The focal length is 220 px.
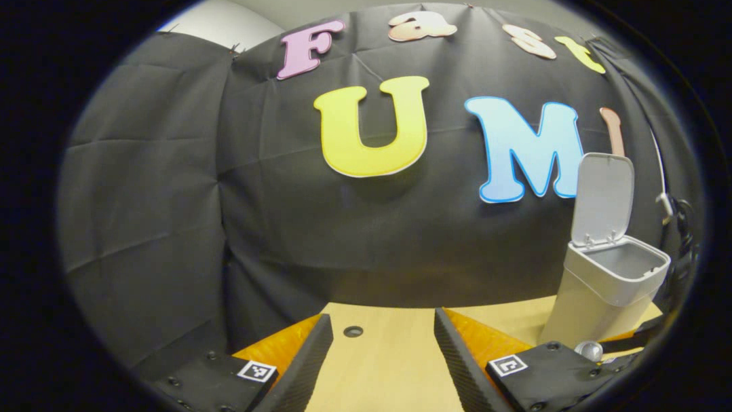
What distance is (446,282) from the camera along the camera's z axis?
0.54 m

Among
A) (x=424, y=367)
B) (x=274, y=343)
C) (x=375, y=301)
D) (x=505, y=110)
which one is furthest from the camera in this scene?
(x=375, y=301)

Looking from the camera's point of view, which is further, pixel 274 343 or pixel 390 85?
pixel 390 85

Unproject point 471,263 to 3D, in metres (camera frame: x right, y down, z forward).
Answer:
(0.281, 0.171, 0.513)

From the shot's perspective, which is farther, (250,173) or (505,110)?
(250,173)

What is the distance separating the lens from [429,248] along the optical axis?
54.4 cm

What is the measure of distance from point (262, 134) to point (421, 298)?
0.80 meters

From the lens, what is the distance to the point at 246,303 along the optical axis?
2.328 feet

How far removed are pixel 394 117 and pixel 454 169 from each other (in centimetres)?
23.0

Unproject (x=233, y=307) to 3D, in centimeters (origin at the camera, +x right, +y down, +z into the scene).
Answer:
(-54.9, 45.5, 67.1)

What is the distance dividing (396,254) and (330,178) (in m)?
0.30

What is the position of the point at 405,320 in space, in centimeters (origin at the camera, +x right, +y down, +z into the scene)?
(11.0, 37.4, 54.1)

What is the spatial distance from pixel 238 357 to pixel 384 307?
0.63 metres

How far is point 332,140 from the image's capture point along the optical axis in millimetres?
588

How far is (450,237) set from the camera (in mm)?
526

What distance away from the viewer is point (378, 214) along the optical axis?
0.58 metres

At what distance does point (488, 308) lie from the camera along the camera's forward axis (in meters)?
0.50

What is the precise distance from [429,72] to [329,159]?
0.43 m

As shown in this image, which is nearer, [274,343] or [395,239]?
[274,343]

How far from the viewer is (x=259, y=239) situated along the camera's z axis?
26.99 inches

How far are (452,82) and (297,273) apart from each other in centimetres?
84.1

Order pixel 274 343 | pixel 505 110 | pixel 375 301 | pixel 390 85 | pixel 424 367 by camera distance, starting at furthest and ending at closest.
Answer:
pixel 375 301 > pixel 390 85 > pixel 505 110 > pixel 424 367 > pixel 274 343

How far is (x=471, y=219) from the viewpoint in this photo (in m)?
0.51
